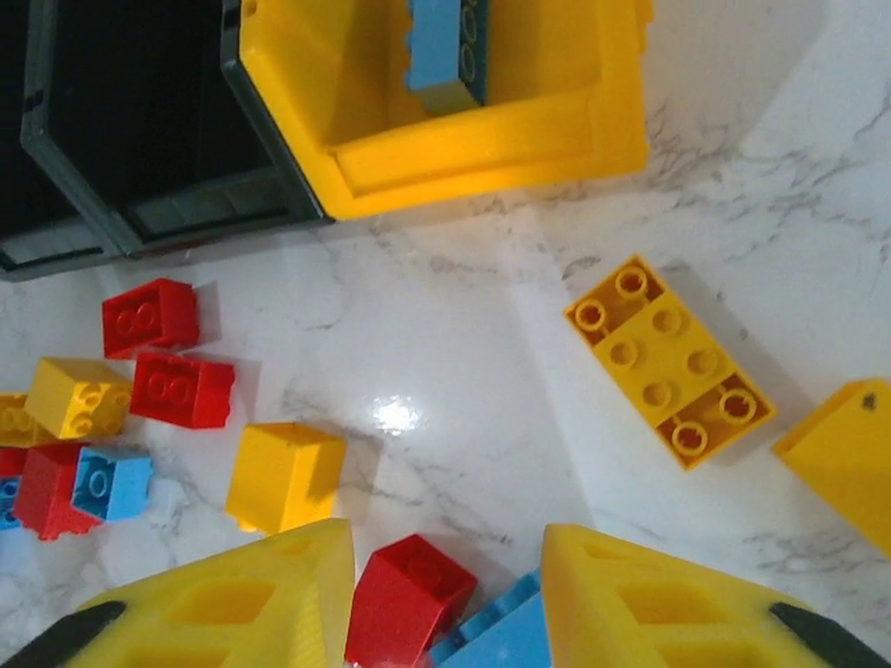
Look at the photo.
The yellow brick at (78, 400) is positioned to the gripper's left.
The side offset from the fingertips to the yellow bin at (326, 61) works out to 4.8cm to the left.
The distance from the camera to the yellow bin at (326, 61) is 20.7cm.
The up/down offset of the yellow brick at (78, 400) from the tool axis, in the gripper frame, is 7.5cm down.
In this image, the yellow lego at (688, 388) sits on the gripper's right.
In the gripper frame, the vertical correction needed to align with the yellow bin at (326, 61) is 8.1cm up.
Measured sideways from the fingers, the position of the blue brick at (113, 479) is 17.0cm to the left.
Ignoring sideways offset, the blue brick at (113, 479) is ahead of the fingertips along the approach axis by 14.9cm.
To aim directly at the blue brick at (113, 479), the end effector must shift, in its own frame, down.
